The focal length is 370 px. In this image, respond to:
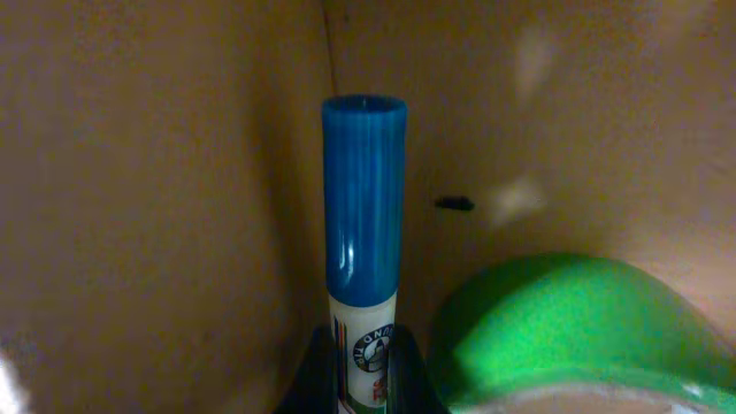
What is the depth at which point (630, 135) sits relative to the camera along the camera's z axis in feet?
0.339

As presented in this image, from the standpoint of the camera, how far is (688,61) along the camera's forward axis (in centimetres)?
9.4

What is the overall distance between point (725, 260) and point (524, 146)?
2.61 inches

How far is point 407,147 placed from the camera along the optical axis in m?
0.121

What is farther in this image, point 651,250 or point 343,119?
point 651,250

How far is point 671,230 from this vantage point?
10.9 centimetres

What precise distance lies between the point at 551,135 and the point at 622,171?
0.023 meters

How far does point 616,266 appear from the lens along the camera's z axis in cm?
11.4

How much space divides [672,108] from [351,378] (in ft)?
0.357

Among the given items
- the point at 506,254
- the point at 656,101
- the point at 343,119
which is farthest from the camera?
the point at 506,254

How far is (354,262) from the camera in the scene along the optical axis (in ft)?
0.248

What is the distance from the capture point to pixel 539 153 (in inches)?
4.37

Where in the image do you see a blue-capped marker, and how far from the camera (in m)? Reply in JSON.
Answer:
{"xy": [362, 207], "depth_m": 0.071}

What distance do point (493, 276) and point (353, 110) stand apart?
0.270 ft

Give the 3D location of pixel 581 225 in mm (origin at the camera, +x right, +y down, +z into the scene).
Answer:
(67, 6, 115)

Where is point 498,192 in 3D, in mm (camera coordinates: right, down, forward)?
(42, -4, 118)

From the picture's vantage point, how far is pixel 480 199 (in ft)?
0.395

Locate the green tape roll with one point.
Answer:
(565, 328)

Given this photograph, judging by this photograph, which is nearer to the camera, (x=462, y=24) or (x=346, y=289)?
(x=346, y=289)
